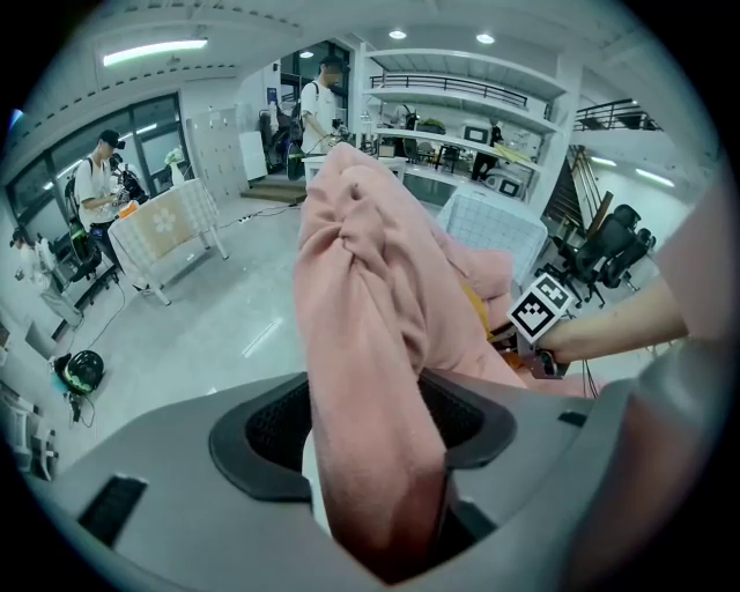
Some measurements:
From where this photo was taken, how far away is the surface at 208,291? Give it in m. Digits only.
1.14
Need depth of the surface at 276,184 from the camera. Give it in m. Digits only.
2.74
Depth to the surface at 253,367, please. Give it in m. Digits only.
0.80
In the actual world, the surface at 429,192 is how far from the surface at 265,228? Give it in m. Digits only.
2.32
